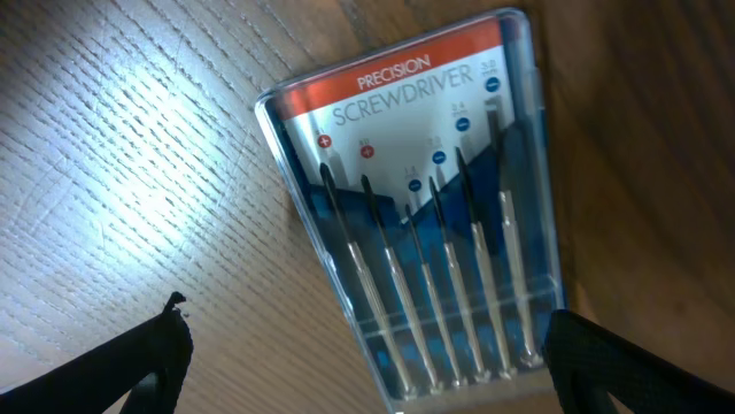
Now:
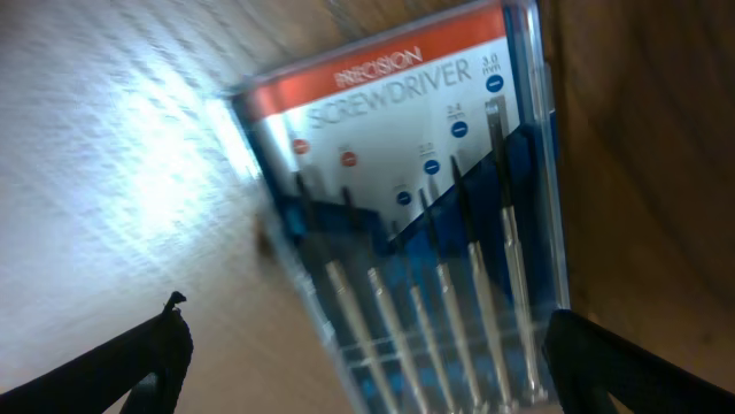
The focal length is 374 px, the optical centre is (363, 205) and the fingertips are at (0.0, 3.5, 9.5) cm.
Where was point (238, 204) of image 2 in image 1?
[269, 193]
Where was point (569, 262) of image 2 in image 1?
[559, 239]
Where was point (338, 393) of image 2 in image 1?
[358, 360]
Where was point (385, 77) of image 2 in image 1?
[399, 80]
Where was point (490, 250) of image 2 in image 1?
[490, 229]
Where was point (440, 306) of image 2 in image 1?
[447, 280]
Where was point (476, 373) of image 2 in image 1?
[478, 341]
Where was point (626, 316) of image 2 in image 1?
[609, 287]
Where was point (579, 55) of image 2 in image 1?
[562, 60]
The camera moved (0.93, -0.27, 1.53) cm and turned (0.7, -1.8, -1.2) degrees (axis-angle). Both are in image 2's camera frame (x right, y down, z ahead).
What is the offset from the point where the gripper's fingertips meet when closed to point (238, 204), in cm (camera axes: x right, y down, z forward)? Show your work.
In image 1: (269, 193)
Lens distortion: small
Corrected for the turn = (269, 193) rotated by (-0.7, 1.8, 1.2) degrees = (282, 196)
Parallax in x = 282 - 238 = 44 px
Pixels from centre = 282 - 363 = -81 px
Depth = (focal length * move right - pixels from centre * move ahead) / parallax = (374 * 0.93 - (-81) * 1.53) / 44 = (347.82 - (-123.93)) / 44 = 471.75 / 44 = 10.7 cm
Right of the camera = (x - centre x) * depth / focal length = (238 - 363) * 10.7 / 374 = -3.6 cm
Down from the camera = (y - centre y) * depth / focal length = (204 - 205) * 10.7 / 374 = 0.0 cm
Offset = (right, down, depth) - fingertips = (-3.6, 0.0, 10.7) - (0.0, 3.5, 9.5) = (-3.6, -3.5, 1.2) cm
Is that point where the fingertips would close? no
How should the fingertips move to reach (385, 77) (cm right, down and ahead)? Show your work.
In image 1: (399, 80)
Lens distortion: small
Corrected for the turn = (399, 80) rotated by (-0.7, 1.8, 1.2) degrees = (413, 86)
Parallax in x = 413 - 385 = 28 px
Pixels from centre = 413 - 363 = 50 px
Depth = (focal length * move right - pixels from centre * move ahead) / parallax = (374 * 0.93 - 50 * 1.53) / 28 = (347.82 - 76.5) / 28 = 271.32 / 28 = 9.7 cm
Right of the camera = (x - centre x) * depth / focal length = (385 - 363) * 9.7 / 374 = 0.6 cm
Down from the camera = (y - centre y) * depth / focal length = (77 - 205) * 9.7 / 374 = -3.3 cm
Offset = (right, down, depth) - fingertips = (0.6, -3.3, 9.7) - (0.0, 3.5, 9.5) = (0.6, -6.8, 0.2) cm
Is that point where the fingertips would close? no
